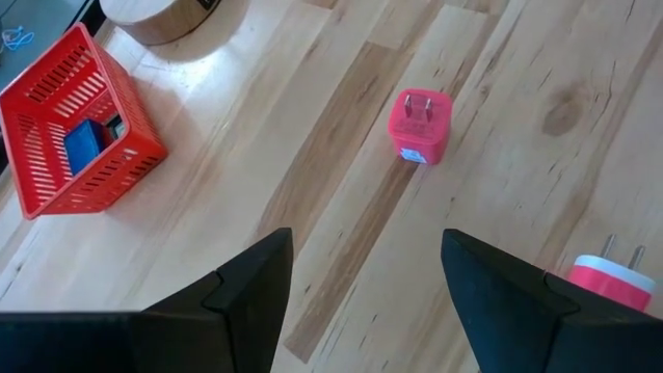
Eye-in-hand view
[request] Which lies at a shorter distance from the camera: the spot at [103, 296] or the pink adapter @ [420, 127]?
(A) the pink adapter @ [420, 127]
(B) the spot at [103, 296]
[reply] A
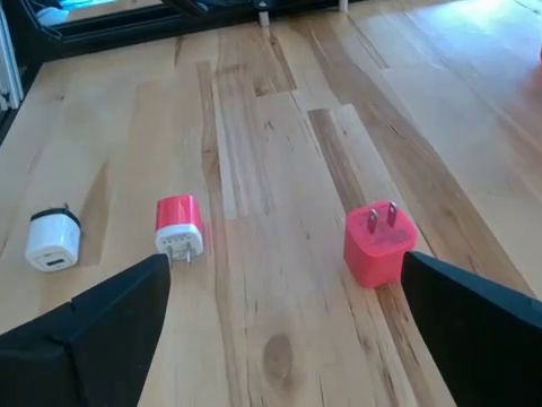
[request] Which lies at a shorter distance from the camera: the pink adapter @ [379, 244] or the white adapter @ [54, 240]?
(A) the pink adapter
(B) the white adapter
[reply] A
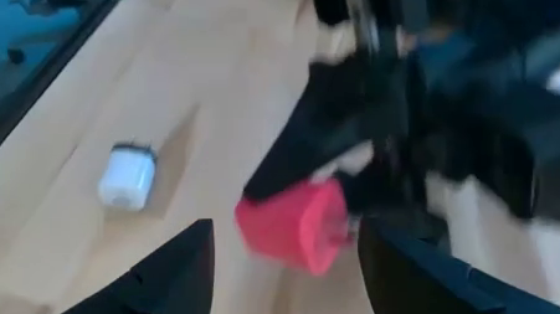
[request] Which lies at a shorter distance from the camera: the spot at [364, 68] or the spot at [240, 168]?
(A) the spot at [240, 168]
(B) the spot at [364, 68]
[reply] B
